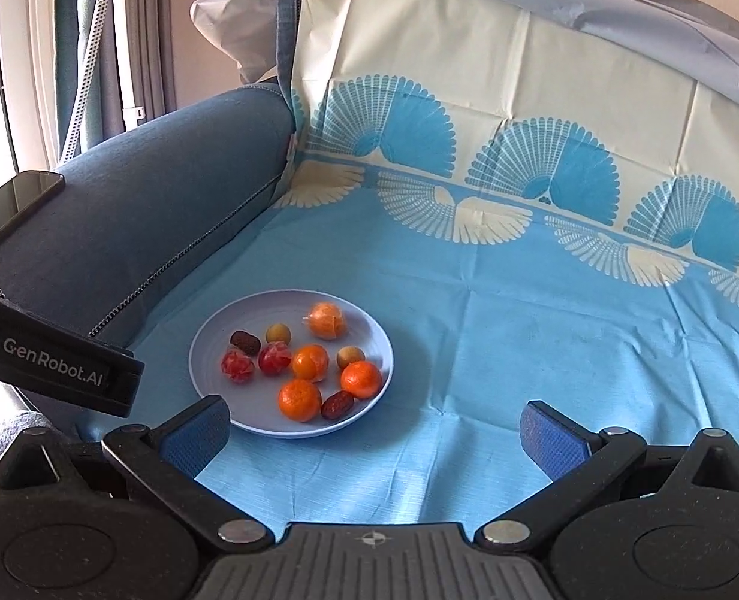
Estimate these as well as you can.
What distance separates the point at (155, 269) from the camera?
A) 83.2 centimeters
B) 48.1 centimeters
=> B
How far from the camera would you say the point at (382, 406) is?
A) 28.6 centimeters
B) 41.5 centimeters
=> B
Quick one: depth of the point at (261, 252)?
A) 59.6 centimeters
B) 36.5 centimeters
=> A
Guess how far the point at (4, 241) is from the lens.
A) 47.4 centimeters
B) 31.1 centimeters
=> B
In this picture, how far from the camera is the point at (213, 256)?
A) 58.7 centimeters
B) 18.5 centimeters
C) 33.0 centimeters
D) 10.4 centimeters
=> A
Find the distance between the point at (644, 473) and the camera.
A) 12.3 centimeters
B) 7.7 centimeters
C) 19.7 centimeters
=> B
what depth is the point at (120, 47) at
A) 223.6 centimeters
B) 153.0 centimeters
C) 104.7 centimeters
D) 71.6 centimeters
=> D
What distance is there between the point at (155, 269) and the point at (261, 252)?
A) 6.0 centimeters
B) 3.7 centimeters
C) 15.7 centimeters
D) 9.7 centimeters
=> C
